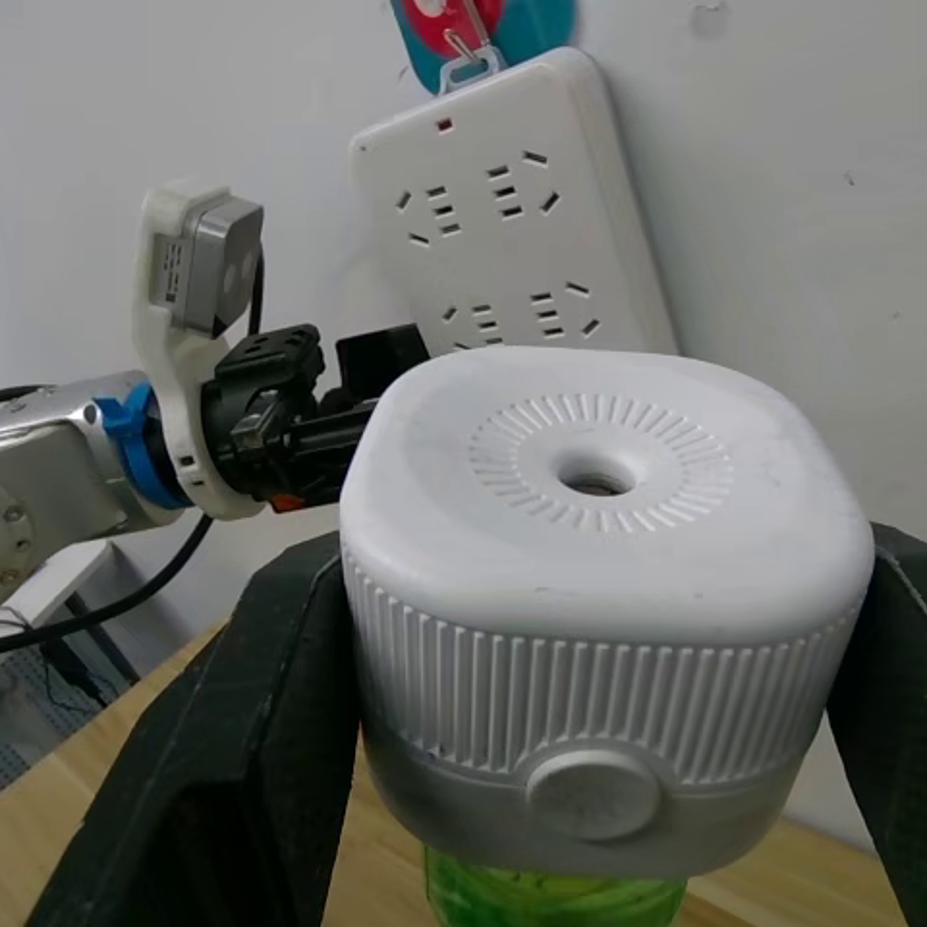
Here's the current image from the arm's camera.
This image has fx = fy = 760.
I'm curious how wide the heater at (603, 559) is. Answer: 4.9 cm
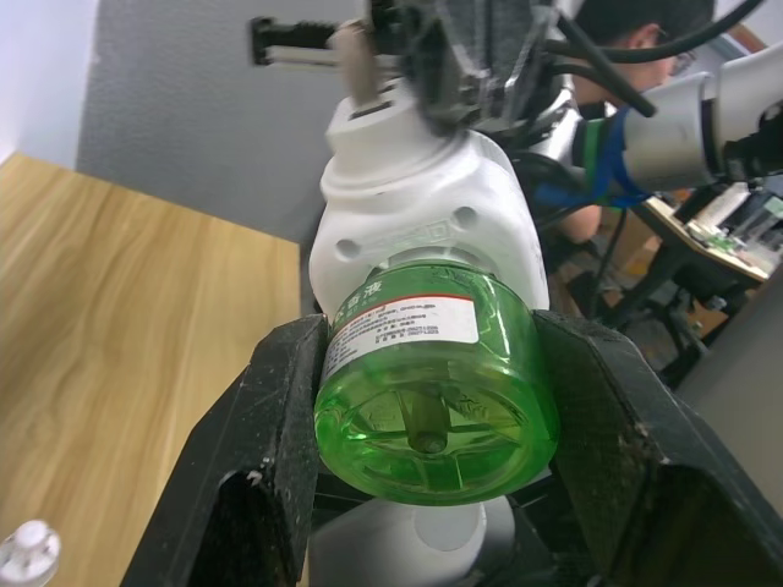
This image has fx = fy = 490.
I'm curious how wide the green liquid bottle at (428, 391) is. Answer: 3.7 cm
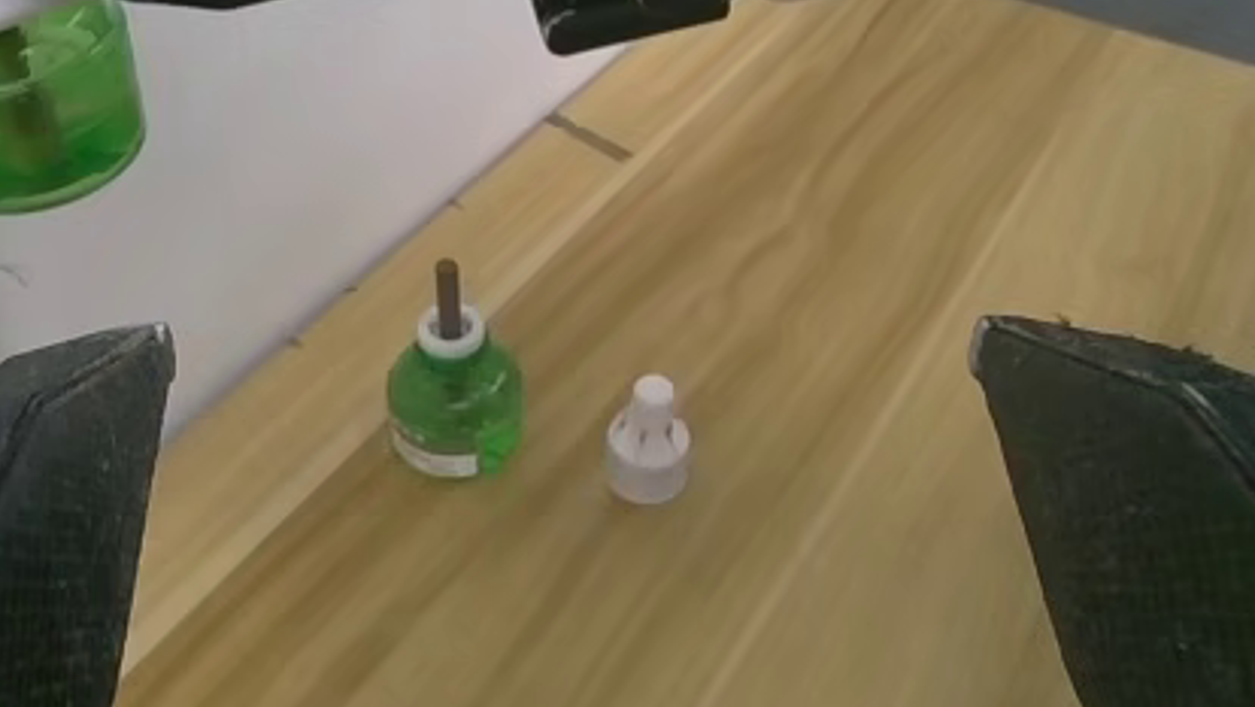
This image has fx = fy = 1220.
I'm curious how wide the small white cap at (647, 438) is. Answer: 2.5 cm
